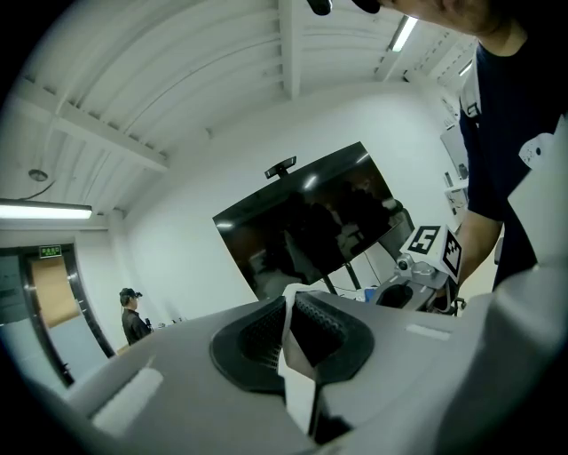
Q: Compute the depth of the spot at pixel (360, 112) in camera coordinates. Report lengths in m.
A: ~1.286 m
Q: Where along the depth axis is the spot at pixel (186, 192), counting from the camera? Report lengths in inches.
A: ~52.0 in
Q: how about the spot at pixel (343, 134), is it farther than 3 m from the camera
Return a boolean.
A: False
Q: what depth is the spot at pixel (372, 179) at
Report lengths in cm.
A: ~84.2 cm
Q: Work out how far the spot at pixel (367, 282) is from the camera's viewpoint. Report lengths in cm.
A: ~104.5 cm
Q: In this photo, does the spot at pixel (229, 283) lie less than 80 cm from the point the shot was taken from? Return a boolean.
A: False
